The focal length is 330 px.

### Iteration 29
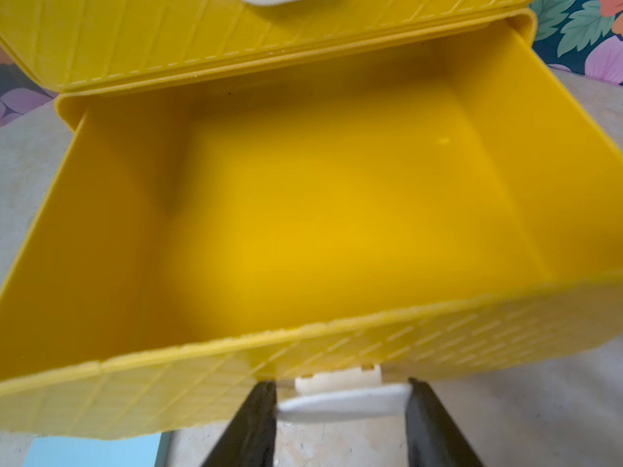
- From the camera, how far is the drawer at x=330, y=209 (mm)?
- 162 millimetres

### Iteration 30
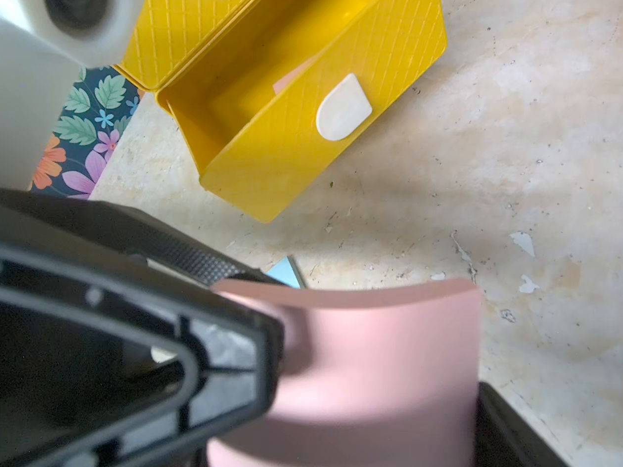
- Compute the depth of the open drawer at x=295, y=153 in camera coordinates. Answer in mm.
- 217 millimetres
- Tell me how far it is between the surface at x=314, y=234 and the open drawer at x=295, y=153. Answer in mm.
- 113 millimetres
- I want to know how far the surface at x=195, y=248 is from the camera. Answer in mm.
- 96 millimetres
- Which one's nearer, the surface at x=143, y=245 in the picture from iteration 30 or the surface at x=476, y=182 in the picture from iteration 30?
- the surface at x=143, y=245 in the picture from iteration 30

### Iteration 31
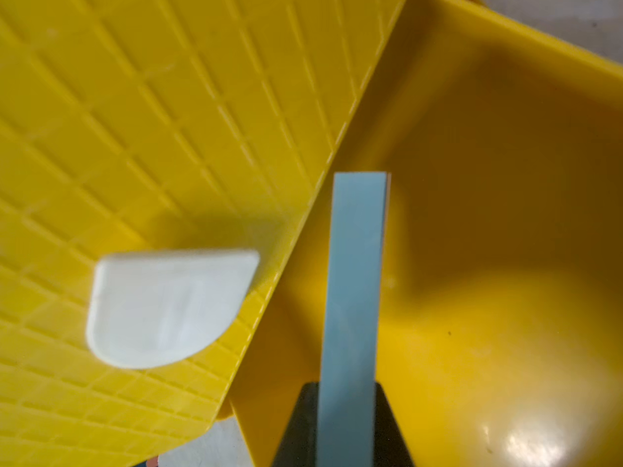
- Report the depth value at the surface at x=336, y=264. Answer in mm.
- 66 millimetres
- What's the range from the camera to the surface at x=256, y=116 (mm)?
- 69 millimetres
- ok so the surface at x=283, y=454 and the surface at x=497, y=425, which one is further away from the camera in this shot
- the surface at x=497, y=425
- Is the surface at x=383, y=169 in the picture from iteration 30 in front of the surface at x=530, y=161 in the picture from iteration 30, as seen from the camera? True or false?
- false
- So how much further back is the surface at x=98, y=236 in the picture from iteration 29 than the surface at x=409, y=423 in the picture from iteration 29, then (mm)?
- 54 millimetres
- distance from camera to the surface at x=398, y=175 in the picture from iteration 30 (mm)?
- 296 millimetres
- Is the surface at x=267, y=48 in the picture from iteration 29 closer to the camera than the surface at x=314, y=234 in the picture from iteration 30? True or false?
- true
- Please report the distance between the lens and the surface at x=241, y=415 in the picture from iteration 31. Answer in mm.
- 165 millimetres
